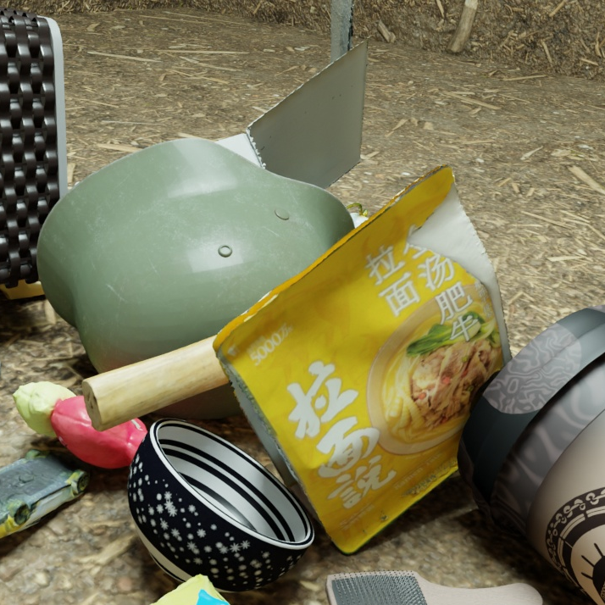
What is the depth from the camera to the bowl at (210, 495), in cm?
48.2
